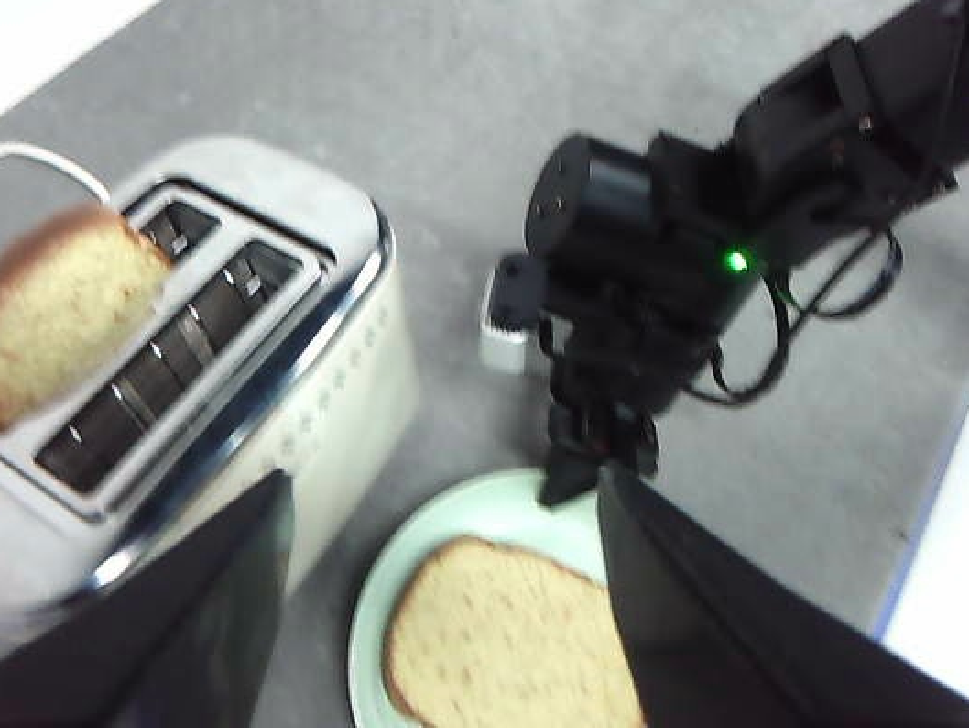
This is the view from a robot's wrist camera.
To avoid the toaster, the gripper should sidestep right.
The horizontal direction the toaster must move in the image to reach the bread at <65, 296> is left.
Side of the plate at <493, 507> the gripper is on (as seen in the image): left
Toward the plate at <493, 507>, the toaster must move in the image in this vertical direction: down.
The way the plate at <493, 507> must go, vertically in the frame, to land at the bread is up.
